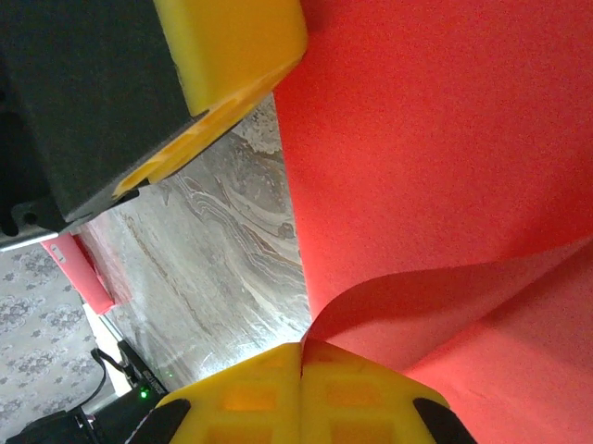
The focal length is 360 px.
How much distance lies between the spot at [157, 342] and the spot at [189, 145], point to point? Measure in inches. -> In the real scene, the spot at [157, 342] and the spot at [189, 145] are separated by 12.2 in, point to point.
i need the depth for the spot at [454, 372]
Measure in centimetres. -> In this image, the depth of the spot at [454, 372] is roughly 10.4 cm.
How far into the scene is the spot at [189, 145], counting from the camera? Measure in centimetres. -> The depth of the spot at [189, 145] is 9.3 cm.
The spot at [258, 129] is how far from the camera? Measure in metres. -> The distance between the lens and the spot at [258, 129] is 0.128 m.
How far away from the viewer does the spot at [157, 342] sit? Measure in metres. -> From the viewpoint of this photo, the spot at [157, 342] is 0.349 m away.
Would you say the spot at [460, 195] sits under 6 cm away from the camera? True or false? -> false
